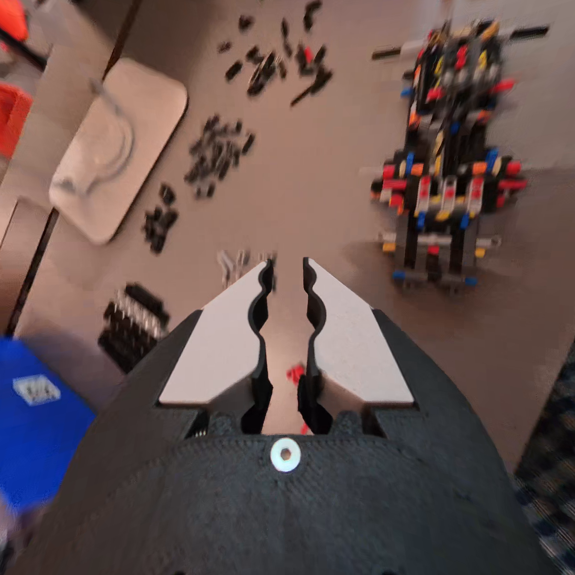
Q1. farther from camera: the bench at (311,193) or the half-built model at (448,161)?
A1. The bench is the farther one.

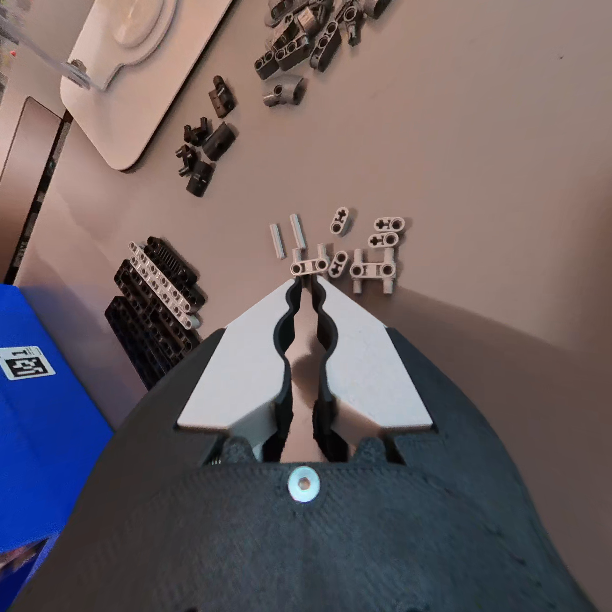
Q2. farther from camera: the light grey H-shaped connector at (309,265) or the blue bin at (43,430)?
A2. The blue bin is the farther one.

